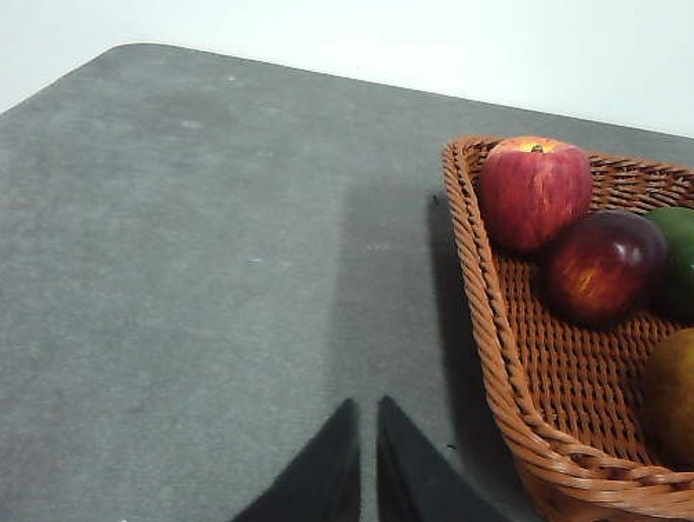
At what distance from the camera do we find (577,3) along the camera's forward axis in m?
0.647

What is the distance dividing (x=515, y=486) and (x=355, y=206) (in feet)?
0.795

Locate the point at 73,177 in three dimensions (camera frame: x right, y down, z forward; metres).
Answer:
(-0.180, -0.055, 0.423)

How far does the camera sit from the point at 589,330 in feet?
1.119

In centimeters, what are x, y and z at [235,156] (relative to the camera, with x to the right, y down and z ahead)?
(-8.6, -8.0, 48.7)

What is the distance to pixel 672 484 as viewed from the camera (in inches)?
7.61

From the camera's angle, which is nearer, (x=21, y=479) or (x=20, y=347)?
(x=21, y=479)

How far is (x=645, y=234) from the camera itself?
322 millimetres

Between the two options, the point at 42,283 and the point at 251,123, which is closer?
the point at 42,283

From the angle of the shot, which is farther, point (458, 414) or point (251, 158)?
point (251, 158)

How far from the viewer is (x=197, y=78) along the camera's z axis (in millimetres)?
629

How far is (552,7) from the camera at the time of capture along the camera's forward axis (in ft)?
2.135

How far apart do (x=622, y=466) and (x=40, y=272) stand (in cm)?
28.8

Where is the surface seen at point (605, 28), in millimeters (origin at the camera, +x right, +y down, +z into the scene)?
(273, -246, 658)

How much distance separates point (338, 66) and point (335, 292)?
16.50 inches

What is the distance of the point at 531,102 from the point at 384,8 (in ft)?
0.649

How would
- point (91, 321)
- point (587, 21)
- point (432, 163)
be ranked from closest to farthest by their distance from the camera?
1. point (91, 321)
2. point (432, 163)
3. point (587, 21)

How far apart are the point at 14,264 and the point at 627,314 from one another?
324 millimetres

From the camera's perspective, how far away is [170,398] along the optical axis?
272mm

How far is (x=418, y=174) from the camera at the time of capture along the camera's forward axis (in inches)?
20.07

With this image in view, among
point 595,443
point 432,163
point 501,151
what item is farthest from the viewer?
point 432,163

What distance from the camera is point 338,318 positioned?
0.336 m

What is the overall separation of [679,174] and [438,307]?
0.688 feet
